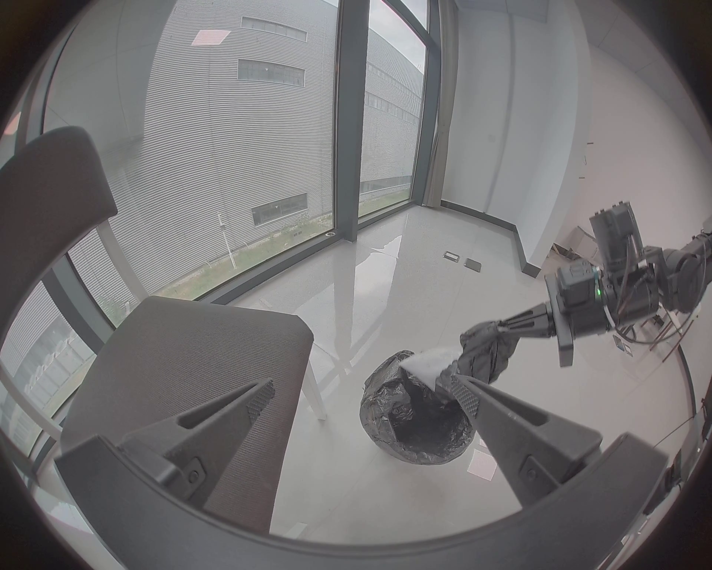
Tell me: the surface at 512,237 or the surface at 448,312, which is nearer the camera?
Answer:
the surface at 448,312
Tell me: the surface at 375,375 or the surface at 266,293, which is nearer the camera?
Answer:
the surface at 375,375
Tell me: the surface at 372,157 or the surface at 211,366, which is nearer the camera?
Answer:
the surface at 211,366
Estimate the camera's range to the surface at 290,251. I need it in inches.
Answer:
around 44.3 inches
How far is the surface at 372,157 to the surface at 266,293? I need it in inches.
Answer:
around 52.4 inches
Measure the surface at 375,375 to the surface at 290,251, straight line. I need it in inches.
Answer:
around 36.7 inches
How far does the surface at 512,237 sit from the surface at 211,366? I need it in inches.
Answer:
around 108.6 inches
